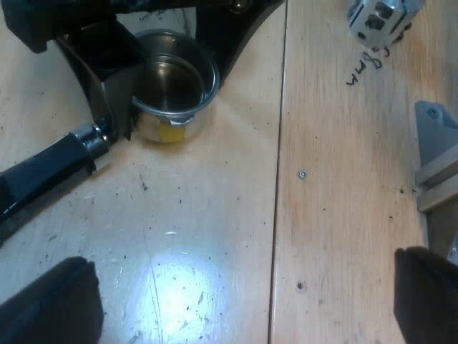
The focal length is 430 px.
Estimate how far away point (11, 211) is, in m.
0.213
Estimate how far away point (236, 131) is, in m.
0.282
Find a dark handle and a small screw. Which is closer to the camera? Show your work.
Dark handle: at (32, 183), depth ~ 22.0 cm
Small screw: at (303, 173), depth ~ 27.9 cm
Comparison: 22.0 < 27.9
Closer to the camera: dark handle
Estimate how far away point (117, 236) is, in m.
0.244
